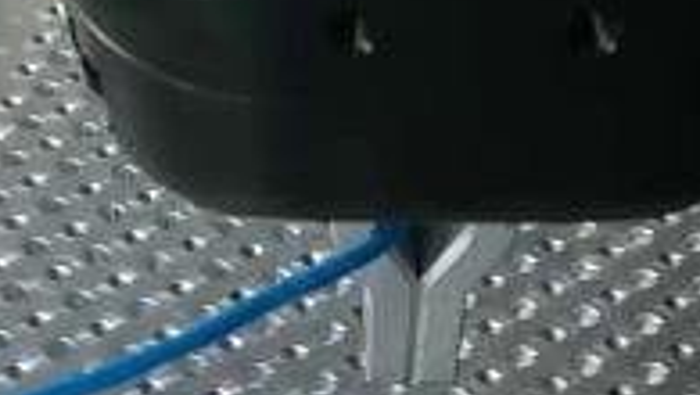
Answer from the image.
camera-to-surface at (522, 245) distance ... 37.3 centimetres.
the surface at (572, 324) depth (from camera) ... 34.8 centimetres.
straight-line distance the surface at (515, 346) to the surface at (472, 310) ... 1.9 centimetres.
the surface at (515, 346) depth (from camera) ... 33.9 centimetres.
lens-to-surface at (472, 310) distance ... 35.0 centimetres.
